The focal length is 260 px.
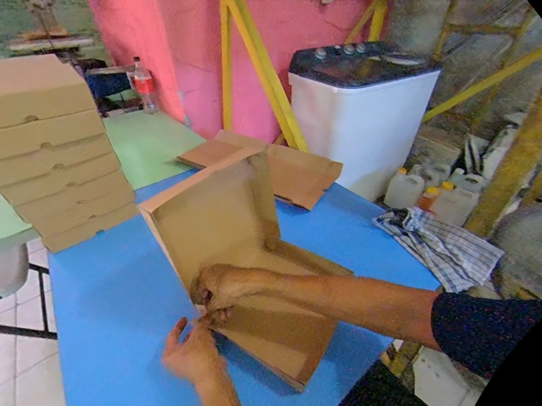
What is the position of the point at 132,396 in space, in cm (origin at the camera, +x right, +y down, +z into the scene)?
(-23.9, 33.3, 43.9)

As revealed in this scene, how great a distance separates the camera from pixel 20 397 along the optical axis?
3.491ft

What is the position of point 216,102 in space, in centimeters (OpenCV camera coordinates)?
(-28.9, -53.2, 134.6)

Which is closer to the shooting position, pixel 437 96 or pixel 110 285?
pixel 110 285

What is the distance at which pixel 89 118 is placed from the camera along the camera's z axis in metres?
0.567

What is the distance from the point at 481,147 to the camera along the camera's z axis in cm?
160.1

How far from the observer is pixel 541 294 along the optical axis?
0.861 m

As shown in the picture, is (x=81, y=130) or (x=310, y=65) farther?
(x=310, y=65)

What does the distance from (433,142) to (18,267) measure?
2.229 m

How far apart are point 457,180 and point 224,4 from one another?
1.598 meters

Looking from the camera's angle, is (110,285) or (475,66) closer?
(110,285)

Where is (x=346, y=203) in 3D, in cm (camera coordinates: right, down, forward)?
(22.2, 0.2, 75.2)

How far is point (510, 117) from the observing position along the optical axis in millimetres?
1751

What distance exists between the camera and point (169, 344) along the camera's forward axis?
417 millimetres

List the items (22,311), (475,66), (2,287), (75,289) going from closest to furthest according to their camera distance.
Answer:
1. (75,289)
2. (2,287)
3. (475,66)
4. (22,311)

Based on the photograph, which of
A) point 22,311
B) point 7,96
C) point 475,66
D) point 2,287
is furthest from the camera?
point 22,311

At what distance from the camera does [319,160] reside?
3.041 feet

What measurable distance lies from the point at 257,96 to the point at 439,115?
118.8 centimetres

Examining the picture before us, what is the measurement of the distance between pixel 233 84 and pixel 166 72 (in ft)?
1.064

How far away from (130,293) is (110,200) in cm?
27.6

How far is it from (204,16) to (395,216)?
1.106m

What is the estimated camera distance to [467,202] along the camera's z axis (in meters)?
1.558

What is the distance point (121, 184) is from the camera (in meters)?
0.690
